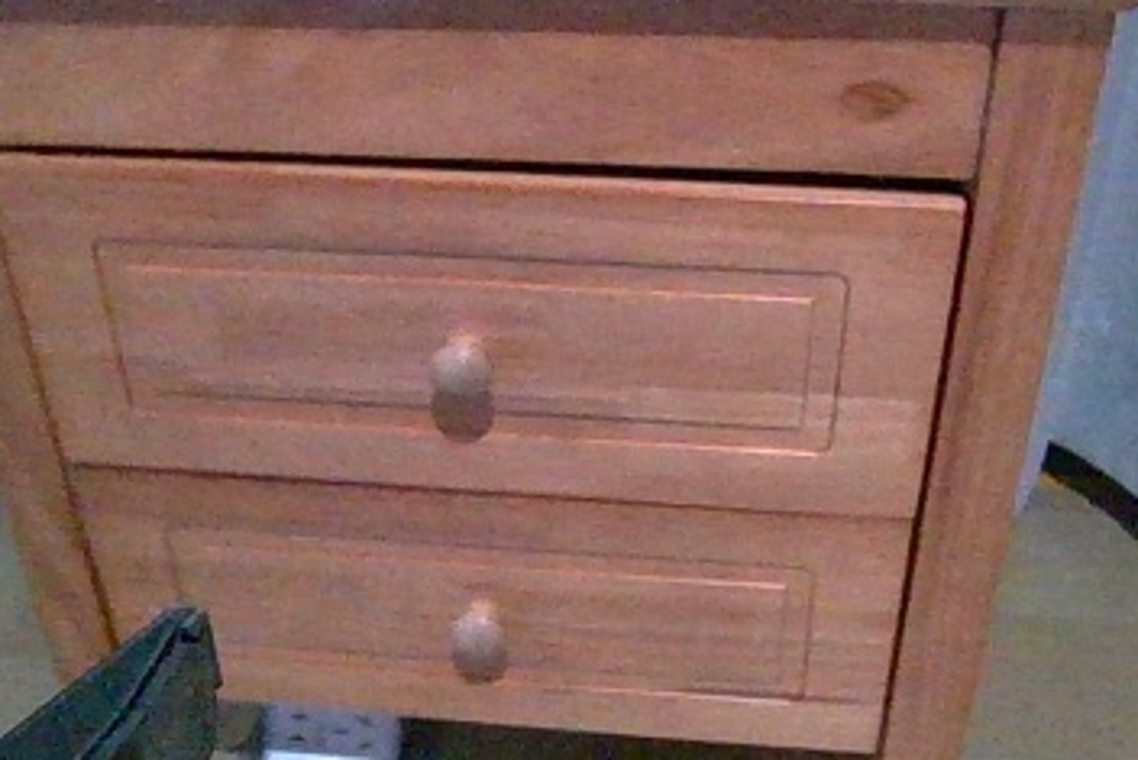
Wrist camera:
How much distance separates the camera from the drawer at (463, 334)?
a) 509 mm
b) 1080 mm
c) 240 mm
a

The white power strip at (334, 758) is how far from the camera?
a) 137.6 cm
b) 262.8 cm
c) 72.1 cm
c

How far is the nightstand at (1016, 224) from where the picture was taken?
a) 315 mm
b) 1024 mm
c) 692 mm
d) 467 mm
d

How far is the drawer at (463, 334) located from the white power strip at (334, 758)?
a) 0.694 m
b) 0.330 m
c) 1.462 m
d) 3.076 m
b

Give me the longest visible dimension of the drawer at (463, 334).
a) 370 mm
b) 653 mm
a

